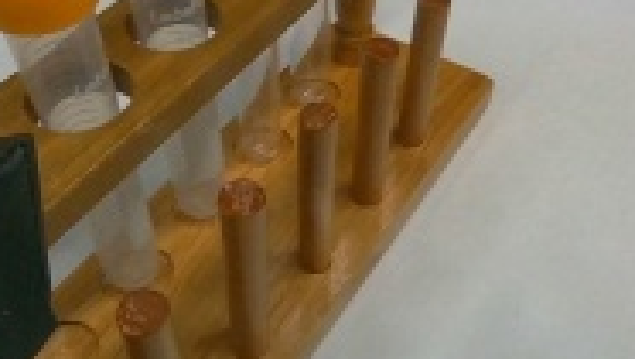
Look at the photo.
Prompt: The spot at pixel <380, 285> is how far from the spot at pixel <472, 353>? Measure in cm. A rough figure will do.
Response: It's about 3 cm.

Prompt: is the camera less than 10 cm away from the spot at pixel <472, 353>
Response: no

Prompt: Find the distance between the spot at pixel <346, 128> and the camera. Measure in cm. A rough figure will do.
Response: 25 cm or so.

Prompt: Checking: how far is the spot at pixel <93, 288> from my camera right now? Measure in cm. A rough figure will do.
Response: Close to 21 cm.

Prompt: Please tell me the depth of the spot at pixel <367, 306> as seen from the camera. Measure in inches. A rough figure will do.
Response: Somewhere near 9 in.

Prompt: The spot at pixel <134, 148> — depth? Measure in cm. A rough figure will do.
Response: I'd say 15 cm.

